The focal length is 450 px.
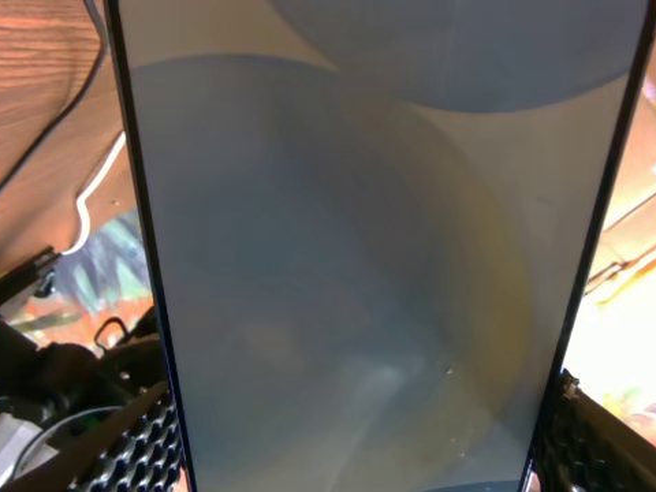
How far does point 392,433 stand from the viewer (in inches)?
3.60

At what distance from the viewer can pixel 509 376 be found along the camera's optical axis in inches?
3.37

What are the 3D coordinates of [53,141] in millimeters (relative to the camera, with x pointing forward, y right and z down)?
(392, -239, -91)

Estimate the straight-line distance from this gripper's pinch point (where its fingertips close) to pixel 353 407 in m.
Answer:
0.007

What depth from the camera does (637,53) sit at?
0.06 m

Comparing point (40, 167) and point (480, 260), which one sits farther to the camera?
point (40, 167)

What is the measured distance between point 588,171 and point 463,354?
0.128 ft

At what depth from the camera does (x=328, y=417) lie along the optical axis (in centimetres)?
9.0

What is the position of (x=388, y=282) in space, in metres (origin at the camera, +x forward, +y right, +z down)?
(0.078, 0.011, 0.006)

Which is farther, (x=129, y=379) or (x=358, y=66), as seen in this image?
(x=129, y=379)

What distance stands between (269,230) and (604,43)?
5.8 cm

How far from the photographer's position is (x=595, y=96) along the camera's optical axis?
65mm

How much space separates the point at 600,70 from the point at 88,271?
1.26 m

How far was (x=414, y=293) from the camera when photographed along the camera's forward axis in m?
0.08

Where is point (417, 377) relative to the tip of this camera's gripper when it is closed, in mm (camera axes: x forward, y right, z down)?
(-9, 15, -8)

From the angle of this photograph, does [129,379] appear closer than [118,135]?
Yes

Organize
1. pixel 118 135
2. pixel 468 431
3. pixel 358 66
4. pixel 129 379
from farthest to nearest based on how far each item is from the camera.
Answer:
pixel 118 135 → pixel 129 379 → pixel 468 431 → pixel 358 66

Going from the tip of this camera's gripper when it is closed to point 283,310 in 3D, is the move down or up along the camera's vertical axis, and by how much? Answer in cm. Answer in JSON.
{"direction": "up", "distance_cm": 2.2}

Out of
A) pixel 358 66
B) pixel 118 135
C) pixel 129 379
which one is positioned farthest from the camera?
pixel 118 135

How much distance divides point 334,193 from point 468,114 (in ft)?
0.08

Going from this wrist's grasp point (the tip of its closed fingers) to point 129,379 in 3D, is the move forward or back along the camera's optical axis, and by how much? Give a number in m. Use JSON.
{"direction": "forward", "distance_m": 0.295}

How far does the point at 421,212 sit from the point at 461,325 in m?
0.02

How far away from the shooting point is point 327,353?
0.08 meters

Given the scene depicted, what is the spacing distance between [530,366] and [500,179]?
39 millimetres

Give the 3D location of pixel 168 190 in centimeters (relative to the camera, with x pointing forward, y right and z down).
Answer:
(7.2, -2.5, -0.9)

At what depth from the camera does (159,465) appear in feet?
0.30

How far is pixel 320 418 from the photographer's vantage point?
9.0 centimetres
